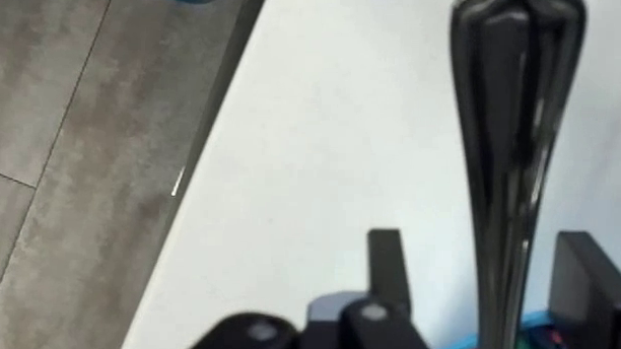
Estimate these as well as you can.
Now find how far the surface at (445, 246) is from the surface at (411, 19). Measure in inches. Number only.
2.8
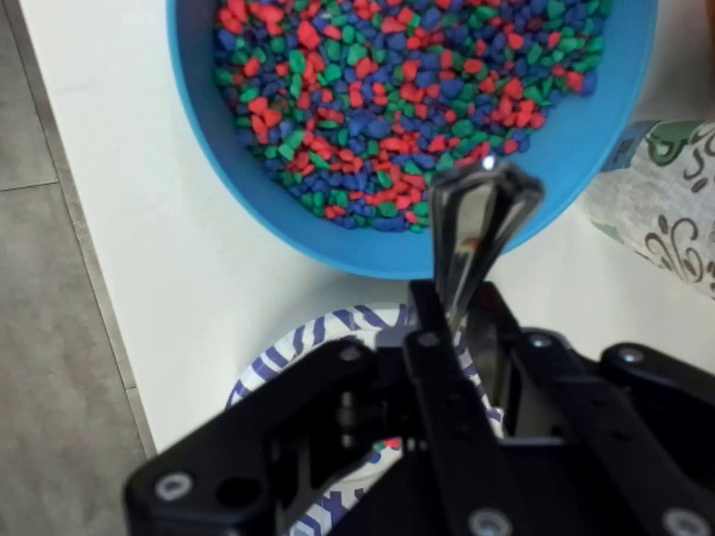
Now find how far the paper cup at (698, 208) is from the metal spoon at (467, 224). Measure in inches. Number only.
4.9
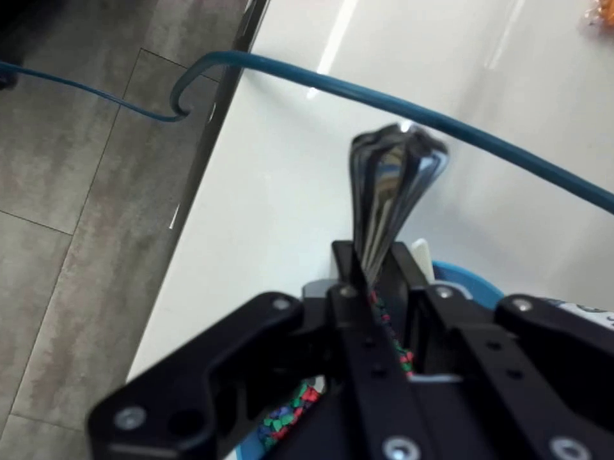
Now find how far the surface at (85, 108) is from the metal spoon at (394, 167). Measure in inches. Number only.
42.3
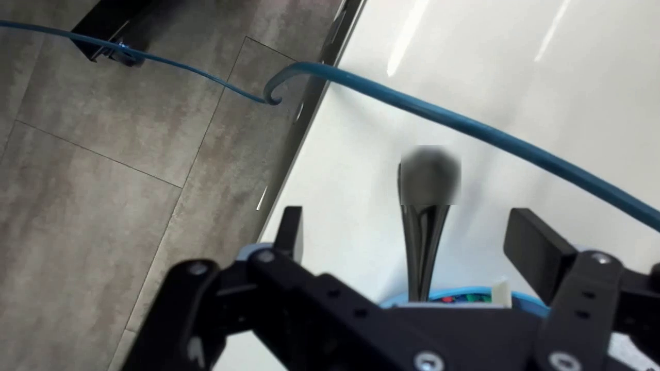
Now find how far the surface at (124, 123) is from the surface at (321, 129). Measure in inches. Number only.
39.0
